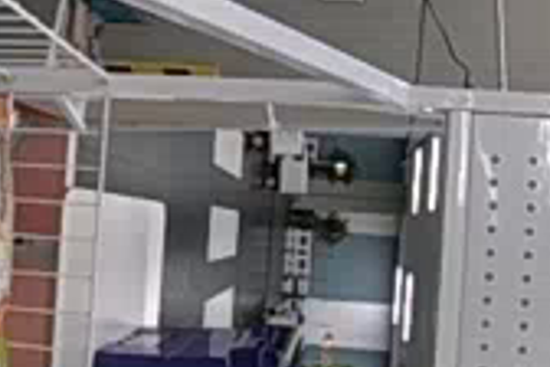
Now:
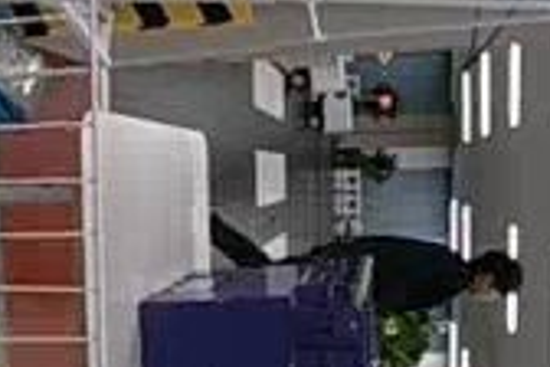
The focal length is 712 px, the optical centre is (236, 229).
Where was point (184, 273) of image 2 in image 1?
[135, 328]
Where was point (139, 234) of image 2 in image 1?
[100, 293]
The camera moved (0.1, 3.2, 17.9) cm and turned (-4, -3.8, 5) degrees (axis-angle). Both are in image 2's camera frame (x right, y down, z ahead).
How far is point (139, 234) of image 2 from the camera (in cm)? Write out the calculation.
In image 1: (100, 293)
Lens distortion: small
Without the rotation = (100, 293) rotated by (4, 3.8, -5) degrees = (153, 252)
Parallax in y = 252 - 234 = 18 px
Pixels from centre = 252 - 229 = 23 px
Depth = (focal length * move down - pixels from centre * move ahead) / parallax = (712 * 3.2 - 23 * 17.9) / 18 = (2278.4 - 411.7) / 18 = 1866.7 / 18 = 103.7 cm
